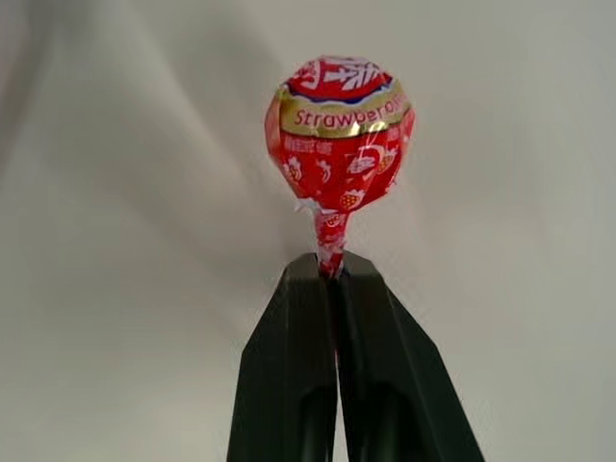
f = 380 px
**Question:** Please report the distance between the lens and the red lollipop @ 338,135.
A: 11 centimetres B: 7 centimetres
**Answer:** B: 7 centimetres

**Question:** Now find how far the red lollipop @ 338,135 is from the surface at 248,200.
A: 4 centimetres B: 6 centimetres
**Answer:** A: 4 centimetres

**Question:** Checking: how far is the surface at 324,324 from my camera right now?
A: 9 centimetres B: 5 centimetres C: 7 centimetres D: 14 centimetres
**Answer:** C: 7 centimetres

